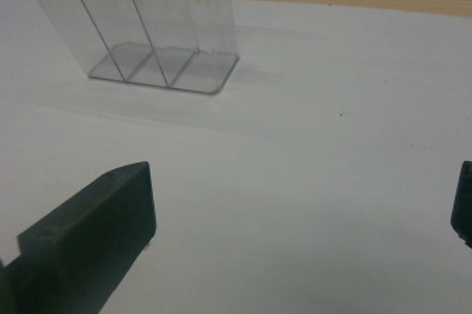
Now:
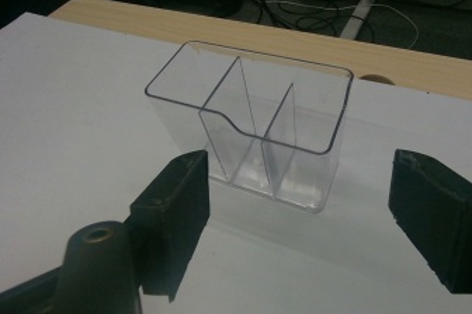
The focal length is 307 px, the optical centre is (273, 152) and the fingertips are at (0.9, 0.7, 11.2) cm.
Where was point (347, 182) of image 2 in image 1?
[246, 71]
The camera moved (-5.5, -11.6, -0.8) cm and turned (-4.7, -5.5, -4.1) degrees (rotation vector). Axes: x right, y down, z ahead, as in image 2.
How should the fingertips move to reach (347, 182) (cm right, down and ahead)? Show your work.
Same point in image 1: (246, 71)
Lens distortion: small
With the camera's turn undone = (246, 71) rotated by (4.7, 5.5, 4.1) degrees = (282, 43)
Shift in y = 43 − 182 = -139 px
Pixels from centre = 43 − 152 = -109 px
Depth = (focal length × move down − pixels from centre × move ahead) ÷ shift = (307 × (-11.6) − (-109) × (-0.8)) ÷ (-139) = (-3561.2 − 87.2) ÷ (-139) = -3648.4 ÷ (-139) = 26.2 cm
Right of the camera = (x − centre x) × depth ÷ focal length = (347 − 273) × 26.2 ÷ 307 = 6.3 cm
Down from the camera = (y − centre y) × depth ÷ focal length = (182 − 152) × 26.2 ÷ 307 = 2.6 cm
Offset = (right, down, depth) − fingertips = (6.3, 2.6, 26.2) − (0.9, 0.7, 11.2) = (5.4, 1.9, 15.0) cm
If I closed now, would that point be between the fingertips? no
